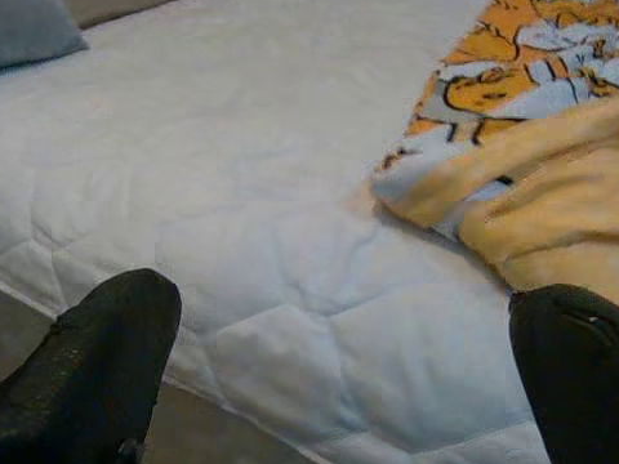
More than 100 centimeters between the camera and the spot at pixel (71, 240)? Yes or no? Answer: No.
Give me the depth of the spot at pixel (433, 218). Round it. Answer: About 41 centimeters.
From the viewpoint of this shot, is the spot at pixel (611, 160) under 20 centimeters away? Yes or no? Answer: No.
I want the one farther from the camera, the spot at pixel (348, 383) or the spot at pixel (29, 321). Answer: The spot at pixel (29, 321).
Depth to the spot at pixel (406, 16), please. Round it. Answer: About 104 centimeters.
